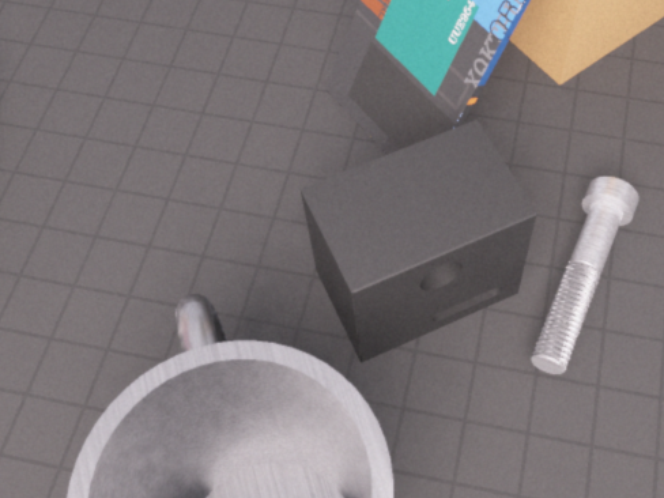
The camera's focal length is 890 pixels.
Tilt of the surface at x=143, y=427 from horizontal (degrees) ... 86
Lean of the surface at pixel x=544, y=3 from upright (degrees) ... 0
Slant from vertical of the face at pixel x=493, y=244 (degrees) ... 0
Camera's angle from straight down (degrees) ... 29
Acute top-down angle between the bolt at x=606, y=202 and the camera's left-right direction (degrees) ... 64
